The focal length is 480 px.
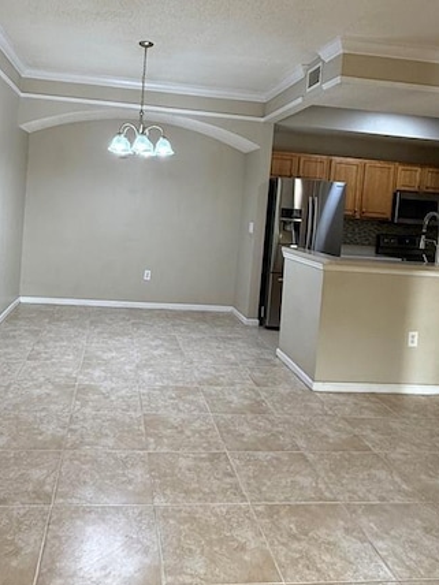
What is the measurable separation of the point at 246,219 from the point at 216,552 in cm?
416

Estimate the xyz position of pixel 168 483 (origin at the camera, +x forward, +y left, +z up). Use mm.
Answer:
(2410, 254, -867)

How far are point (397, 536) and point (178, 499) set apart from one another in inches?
35.9

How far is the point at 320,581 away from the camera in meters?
1.93

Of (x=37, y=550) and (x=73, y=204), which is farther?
(x=73, y=204)

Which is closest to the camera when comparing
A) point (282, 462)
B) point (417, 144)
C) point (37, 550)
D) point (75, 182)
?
point (37, 550)

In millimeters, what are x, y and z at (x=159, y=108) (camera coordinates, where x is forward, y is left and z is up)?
(4956, 662, 2015)

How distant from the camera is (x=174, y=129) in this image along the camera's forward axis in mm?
5573

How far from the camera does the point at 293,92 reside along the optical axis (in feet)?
14.2

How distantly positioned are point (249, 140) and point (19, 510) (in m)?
4.26

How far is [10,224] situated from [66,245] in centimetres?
95

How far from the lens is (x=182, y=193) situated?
5.72 metres

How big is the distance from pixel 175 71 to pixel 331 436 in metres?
3.38

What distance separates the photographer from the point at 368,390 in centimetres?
388

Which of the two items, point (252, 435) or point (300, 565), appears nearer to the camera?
point (300, 565)

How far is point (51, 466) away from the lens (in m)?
2.44

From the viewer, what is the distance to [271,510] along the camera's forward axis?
90.8 inches

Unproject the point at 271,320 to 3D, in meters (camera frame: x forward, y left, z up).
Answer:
(5.47, -0.54, -0.26)

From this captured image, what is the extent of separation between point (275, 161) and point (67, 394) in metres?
4.07

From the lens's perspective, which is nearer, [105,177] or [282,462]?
[282,462]

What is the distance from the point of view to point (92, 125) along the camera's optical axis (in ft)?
17.7

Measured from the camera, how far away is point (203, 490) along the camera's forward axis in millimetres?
2391

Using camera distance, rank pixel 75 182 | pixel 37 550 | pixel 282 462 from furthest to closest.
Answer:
pixel 75 182 → pixel 282 462 → pixel 37 550
